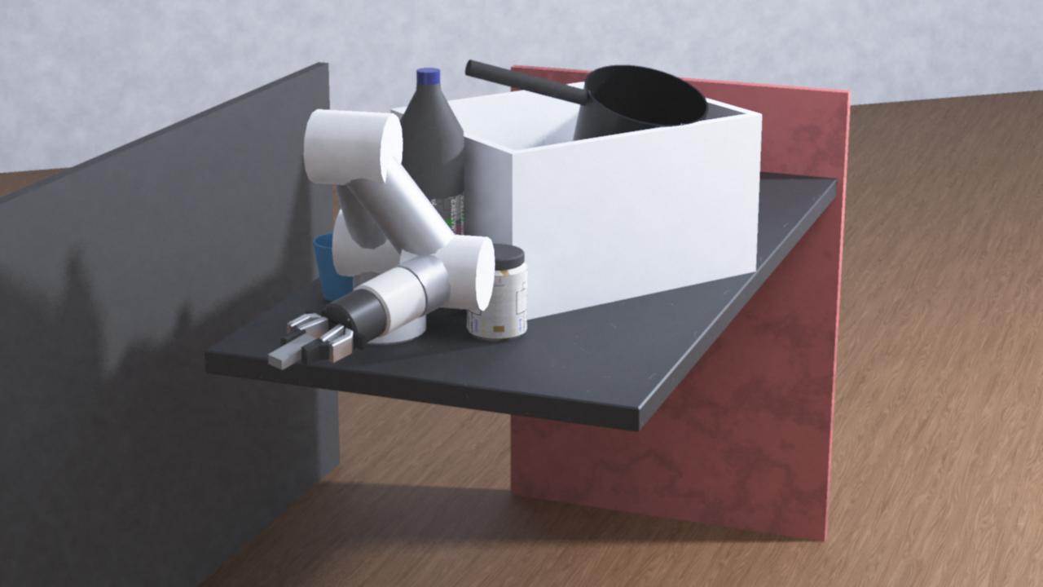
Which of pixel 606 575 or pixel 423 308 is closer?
pixel 423 308

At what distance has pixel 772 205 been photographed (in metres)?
3.075

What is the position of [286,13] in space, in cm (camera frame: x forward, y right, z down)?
(594.1, -69.6, -82.9)

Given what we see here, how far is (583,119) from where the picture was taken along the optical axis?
2670mm

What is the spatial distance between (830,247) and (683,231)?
0.674 metres

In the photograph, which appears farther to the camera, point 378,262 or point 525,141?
point 525,141

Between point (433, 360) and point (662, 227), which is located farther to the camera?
point (662, 227)

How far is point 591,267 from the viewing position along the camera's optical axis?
2.592 meters

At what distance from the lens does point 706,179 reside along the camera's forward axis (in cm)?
266.1

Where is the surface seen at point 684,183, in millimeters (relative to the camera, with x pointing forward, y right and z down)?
(2642, 214, -144)

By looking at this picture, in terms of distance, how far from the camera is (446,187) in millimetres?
2520

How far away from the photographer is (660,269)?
2.658 metres

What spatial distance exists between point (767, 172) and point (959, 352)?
1248mm

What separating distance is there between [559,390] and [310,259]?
1297 mm

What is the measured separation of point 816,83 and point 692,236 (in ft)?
13.278

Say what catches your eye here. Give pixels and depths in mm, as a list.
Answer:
- jar (503, 298): 2454 mm

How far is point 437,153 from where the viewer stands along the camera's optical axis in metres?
2.501

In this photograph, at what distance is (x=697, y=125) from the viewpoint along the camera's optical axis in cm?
262.9
